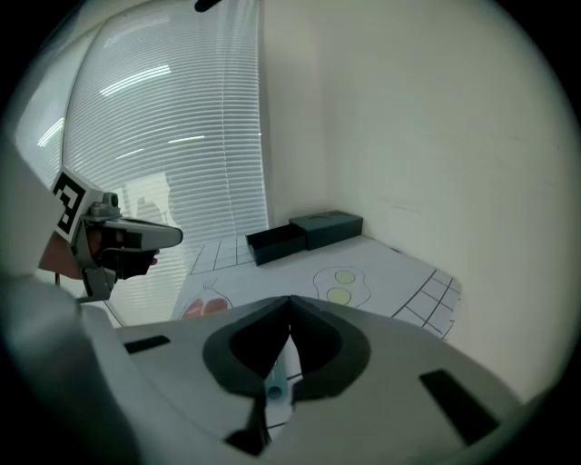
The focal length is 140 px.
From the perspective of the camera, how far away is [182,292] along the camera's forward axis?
0.259m

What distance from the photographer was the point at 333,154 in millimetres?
539

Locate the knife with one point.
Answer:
(273, 389)

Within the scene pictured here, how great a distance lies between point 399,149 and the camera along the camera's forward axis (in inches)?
11.37

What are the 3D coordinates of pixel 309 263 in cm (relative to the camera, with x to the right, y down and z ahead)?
(4.7, 8.6, 35.1)

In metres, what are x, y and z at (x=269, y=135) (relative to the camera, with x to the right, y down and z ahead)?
(-0.090, -0.389, 0.491)

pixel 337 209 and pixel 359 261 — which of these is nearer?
pixel 359 261

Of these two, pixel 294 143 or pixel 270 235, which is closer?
pixel 270 235

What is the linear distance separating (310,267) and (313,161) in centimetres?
48.8

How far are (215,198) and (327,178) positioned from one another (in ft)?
1.665

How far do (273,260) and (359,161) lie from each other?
0.445 meters

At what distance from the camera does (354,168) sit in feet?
1.506

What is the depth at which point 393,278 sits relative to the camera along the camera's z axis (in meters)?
0.258

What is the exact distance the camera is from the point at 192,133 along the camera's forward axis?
0.406 meters

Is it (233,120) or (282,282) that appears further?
(233,120)

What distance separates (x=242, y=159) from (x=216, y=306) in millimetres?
533

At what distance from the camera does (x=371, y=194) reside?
418 mm

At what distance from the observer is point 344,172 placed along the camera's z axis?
20.02 inches
